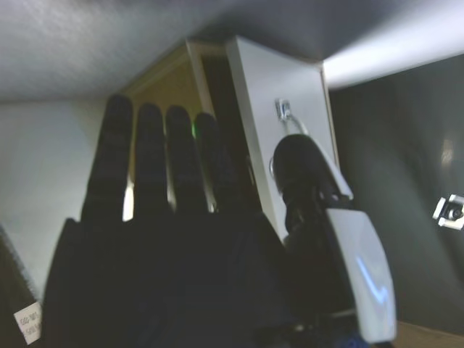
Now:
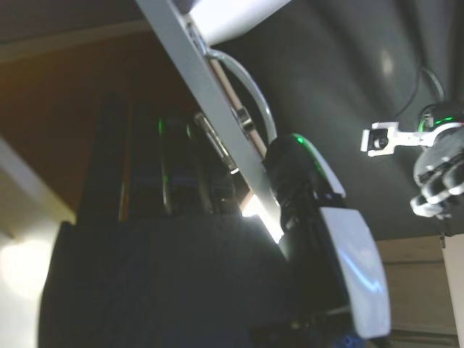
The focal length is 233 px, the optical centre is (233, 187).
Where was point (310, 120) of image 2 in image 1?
[372, 180]
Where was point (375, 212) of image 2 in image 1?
[409, 290]
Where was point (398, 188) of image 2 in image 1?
[440, 274]
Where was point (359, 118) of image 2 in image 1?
[420, 193]
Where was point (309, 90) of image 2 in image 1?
[380, 153]
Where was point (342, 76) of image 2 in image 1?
[416, 150]
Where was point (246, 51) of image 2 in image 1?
[333, 101]
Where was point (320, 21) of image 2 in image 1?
[410, 96]
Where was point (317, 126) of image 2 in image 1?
[377, 187]
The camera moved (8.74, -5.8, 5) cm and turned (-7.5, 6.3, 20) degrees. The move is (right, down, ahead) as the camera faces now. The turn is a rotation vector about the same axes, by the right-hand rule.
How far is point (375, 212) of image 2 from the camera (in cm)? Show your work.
Match in image 1: (409, 290)
Lens distortion: too large to triangulate
Depth by eye ≈ 94.7 cm
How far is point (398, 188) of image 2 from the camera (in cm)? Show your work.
Match in image 1: (440, 274)
Lens distortion: too large to triangulate
Depth by eye ≈ 86.1 cm
